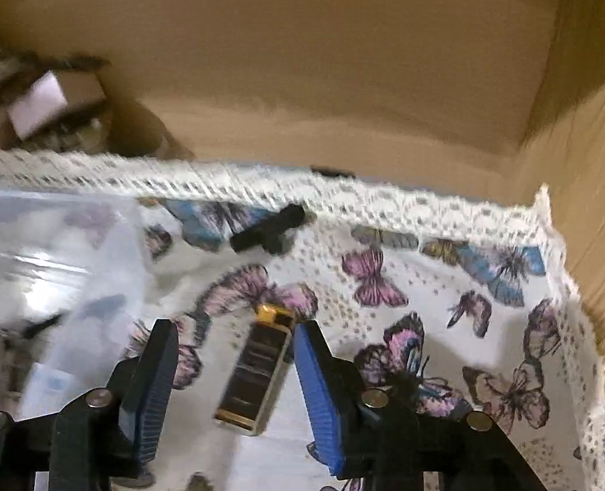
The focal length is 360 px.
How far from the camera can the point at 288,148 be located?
0.346 meters

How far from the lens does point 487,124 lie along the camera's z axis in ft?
0.995

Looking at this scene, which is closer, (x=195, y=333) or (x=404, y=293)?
(x=195, y=333)

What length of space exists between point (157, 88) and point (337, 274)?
24.4 centimetres

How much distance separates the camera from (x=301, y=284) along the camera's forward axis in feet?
0.780

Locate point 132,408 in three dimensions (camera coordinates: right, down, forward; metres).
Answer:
(-0.035, 0.036, 0.065)

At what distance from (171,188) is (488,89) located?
301mm

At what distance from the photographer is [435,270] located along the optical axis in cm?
25.7

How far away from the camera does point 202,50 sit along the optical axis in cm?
27.7

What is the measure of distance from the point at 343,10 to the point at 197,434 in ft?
1.039

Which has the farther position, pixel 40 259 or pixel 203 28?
pixel 203 28

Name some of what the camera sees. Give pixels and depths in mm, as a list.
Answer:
- black-and-gold lighter [258,370]: 186 mm
- butterfly cloth [446,353]: 211 mm

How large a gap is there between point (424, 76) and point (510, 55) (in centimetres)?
9.2

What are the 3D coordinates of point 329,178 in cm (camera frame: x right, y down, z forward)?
(2.2, -5.3, 28.0)

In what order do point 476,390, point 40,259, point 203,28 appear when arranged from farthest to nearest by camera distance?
point 203,28 > point 40,259 > point 476,390

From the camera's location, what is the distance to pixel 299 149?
0.345m

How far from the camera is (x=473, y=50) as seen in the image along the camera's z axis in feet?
0.841

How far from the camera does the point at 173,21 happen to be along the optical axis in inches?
10.07
